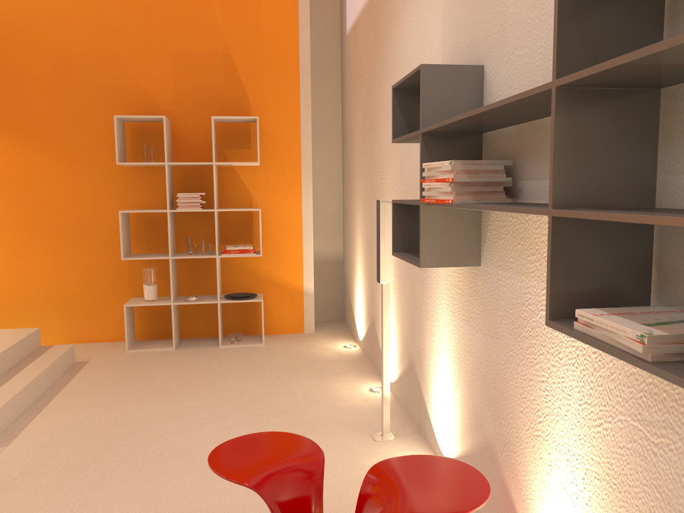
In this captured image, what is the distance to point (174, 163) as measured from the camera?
196 inches

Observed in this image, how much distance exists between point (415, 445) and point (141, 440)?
1509 millimetres

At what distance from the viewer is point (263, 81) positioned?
541 cm

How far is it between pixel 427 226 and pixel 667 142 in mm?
1114

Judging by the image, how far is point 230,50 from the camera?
5335 millimetres

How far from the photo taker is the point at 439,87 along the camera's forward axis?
2.29 metres

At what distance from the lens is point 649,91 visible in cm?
131

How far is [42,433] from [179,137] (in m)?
2.87

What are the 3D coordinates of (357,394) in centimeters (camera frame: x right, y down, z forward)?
(11, 93, 399)

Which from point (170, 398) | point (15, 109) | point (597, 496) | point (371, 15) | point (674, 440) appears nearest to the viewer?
point (674, 440)

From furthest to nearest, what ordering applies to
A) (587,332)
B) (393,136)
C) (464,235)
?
(393,136) > (464,235) > (587,332)

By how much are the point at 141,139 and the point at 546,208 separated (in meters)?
4.61

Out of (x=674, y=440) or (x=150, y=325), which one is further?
(x=150, y=325)

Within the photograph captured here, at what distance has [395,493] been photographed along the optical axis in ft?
5.95

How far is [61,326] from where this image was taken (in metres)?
5.37

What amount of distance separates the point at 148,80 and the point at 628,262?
4837 millimetres

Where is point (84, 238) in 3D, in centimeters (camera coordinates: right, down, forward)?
(-231, -17, 532)

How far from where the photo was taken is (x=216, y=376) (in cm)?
441

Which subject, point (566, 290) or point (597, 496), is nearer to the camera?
point (566, 290)

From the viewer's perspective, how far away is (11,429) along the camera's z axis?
3453mm

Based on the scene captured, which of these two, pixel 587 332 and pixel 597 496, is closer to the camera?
pixel 587 332

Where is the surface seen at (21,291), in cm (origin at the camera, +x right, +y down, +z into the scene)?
(-286, 31, 529)

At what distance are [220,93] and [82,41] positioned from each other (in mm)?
1233
